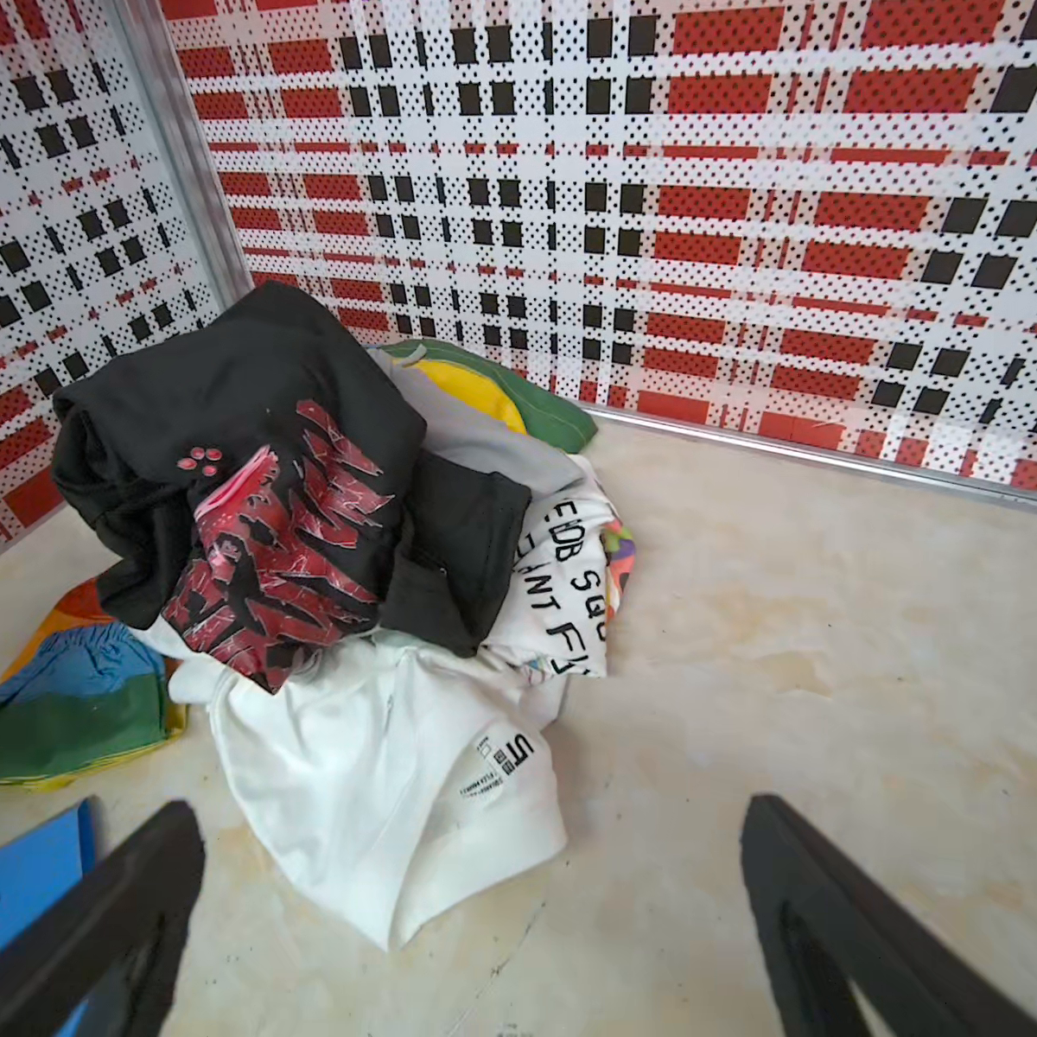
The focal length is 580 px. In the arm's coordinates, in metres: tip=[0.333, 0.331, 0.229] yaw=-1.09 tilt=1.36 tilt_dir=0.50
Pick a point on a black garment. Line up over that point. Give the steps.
Black garment: pixel (268, 467)
Spot straight below the gripper: below the image
Gap right in the image ~ -0.092 m
Gap up in the image ~ 0.164 m
Image right, in the arm's axes = (cos(yaw), sin(yaw)) = (cos(-1.09), sin(-1.09)) = (0.462, -0.887)
Image up, in the arm's axes = (-sin(yaw), cos(yaw)) = (0.887, 0.462)
Move = gap right * image right + gap up * image up = -0.092 * (0.462, -0.887) + 0.164 * (0.887, 0.462) = (0.103, 0.157) m
New position = tip + move = (0.333, 0.331) + (0.103, 0.157) = (0.436, 0.488) m
Distance to move = sqrt(0.103**2 + 0.157**2) = 0.188 m
Lined up to begin with (within 0.02 m)? 0.188 >= 0.02, so no
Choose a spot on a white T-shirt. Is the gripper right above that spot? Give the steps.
White T-shirt: pixel (384, 780)
Spot straight below the gripper: below the image
Gap right in the image ~ -0.060 m
Gap up in the image ~ 0.102 m
Image right, in the arm's axes = (cos(yaw), sin(yaw)) = (cos(-1.09), sin(-1.09)) = (0.462, -0.887)
Image up, in the arm's axes = (-sin(yaw), cos(yaw)) = (0.887, 0.462)
Move = gap right * image right + gap up * image up = -0.060 * (0.462, -0.887) + 0.102 * (0.887, 0.462) = (0.063, 0.100) m
New position = tip + move = (0.333, 0.331) + (0.063, 0.100) = (0.396, 0.431) m
Distance to move = sqrt(0.063**2 + 0.100**2) = 0.118 m
Lined up (within 0.02 m)? 0.118 >= 0.02, so no
